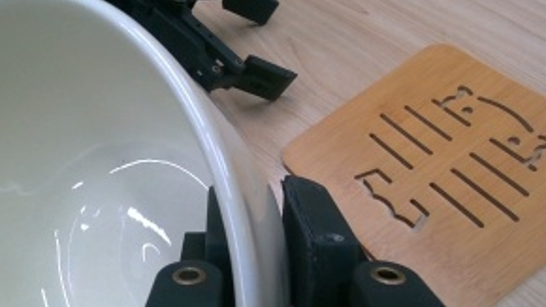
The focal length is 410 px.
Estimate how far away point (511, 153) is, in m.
0.22
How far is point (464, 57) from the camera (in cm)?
26.6
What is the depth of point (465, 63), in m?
0.26
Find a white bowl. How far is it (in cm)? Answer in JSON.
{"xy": [2, 245], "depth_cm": 18.0}
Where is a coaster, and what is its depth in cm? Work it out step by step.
Pixel: (471, 177)
Endpoints: (391, 73), (543, 263)
Size in the image = sqrt((543 - 391)**2 + (263 - 73)**2) = 243 px
Actual size ~ 14.3 cm
Depth = focal length * actual size / size in the image = 410 * 14.3 / 243 = 24.1 cm
